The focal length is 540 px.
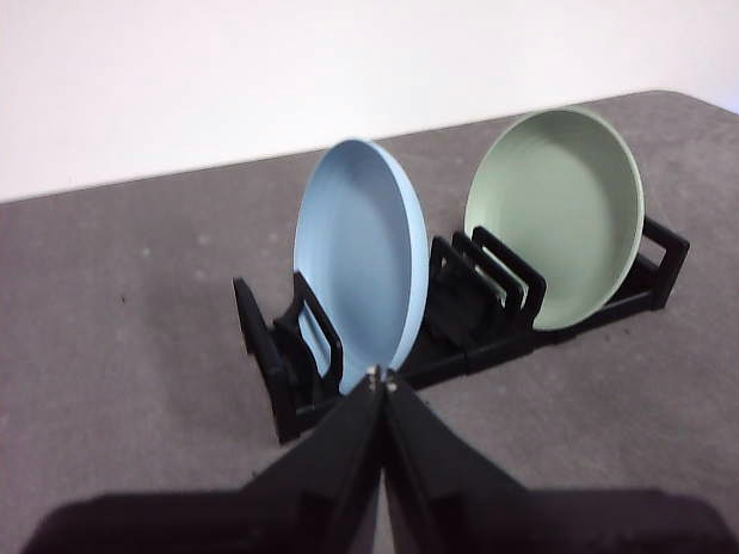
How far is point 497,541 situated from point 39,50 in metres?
0.768

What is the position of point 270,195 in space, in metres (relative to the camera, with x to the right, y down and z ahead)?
(-0.133, -0.110, 0.731)

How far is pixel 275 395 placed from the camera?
0.387 metres

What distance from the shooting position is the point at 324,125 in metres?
0.834

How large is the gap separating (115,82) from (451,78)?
49.3 centimetres

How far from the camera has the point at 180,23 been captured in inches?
26.93

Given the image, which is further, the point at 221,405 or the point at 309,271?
the point at 309,271

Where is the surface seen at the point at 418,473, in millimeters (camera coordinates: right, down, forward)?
(8, 30, 83)

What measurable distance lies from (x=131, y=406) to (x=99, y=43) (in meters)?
0.461

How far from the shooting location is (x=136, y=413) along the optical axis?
0.442 m

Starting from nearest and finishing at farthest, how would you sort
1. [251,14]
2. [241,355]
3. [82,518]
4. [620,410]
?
[82,518]
[620,410]
[241,355]
[251,14]

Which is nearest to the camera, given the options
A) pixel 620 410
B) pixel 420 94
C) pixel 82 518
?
pixel 82 518

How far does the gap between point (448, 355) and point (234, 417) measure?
18.8 centimetres

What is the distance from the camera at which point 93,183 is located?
2.462 ft

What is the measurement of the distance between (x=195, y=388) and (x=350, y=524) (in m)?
0.407

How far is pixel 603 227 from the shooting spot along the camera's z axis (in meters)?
0.464

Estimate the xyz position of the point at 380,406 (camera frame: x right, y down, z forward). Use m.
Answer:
(0.002, 0.026, 0.110)

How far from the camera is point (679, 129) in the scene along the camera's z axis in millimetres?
890

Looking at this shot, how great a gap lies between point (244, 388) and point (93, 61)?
47.1cm

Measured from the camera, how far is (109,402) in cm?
45.1

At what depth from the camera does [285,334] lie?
48.1cm

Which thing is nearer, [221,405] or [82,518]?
[82,518]

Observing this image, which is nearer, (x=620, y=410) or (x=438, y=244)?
(x=620, y=410)
